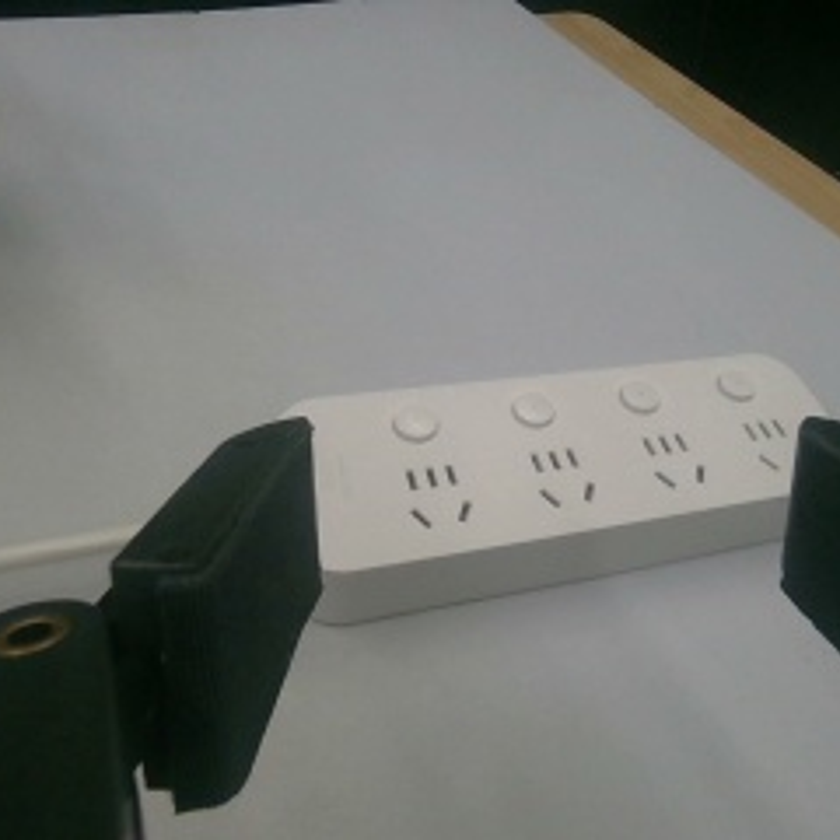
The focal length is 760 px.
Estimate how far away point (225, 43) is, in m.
0.488
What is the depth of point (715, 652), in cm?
25.3
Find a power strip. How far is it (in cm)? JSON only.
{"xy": [512, 484], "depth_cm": 24.4}
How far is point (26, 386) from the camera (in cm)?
27.9
